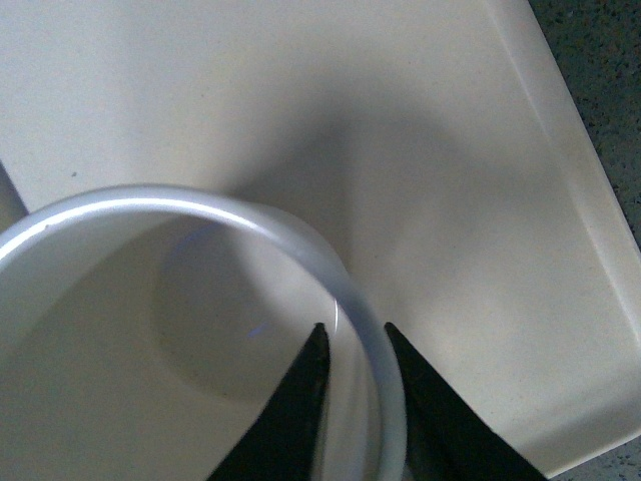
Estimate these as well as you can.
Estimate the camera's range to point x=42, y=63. 0.15 meters.
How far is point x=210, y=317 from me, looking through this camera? 0.15 meters.
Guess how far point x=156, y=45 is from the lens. 0.15 meters.
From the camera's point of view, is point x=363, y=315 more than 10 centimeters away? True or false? False.
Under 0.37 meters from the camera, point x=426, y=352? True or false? True.
